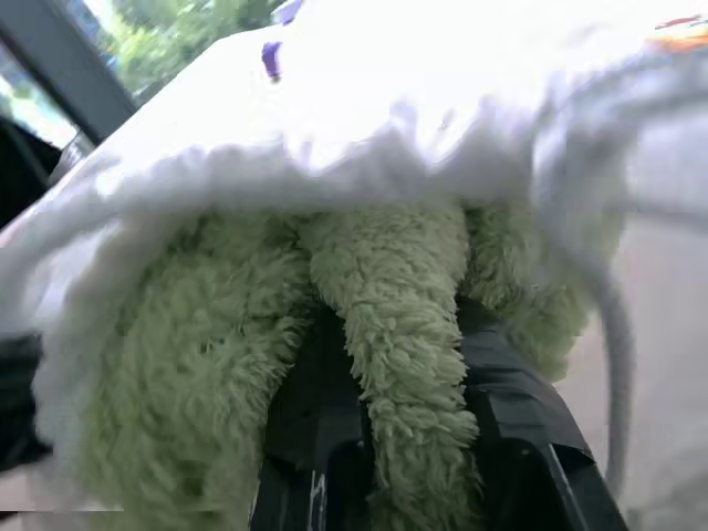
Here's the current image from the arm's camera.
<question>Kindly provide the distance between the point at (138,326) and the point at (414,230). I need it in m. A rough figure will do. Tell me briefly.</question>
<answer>The straight-line distance between the point at (138,326) and the point at (414,230) is 0.05 m.</answer>
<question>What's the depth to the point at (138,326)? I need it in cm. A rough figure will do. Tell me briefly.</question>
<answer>Measured from the camera, the point at (138,326) is 7 cm away.</answer>
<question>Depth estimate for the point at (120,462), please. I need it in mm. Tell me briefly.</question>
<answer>The range from the camera to the point at (120,462) is 73 mm.</answer>
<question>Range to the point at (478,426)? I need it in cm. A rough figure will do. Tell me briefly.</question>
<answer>In camera coordinates, the point at (478,426) has a depth of 6 cm.</answer>
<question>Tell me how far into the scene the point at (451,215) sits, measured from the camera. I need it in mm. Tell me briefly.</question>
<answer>The point at (451,215) appears at a camera distance of 75 mm.</answer>
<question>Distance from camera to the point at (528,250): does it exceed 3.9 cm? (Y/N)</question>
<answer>Y</answer>
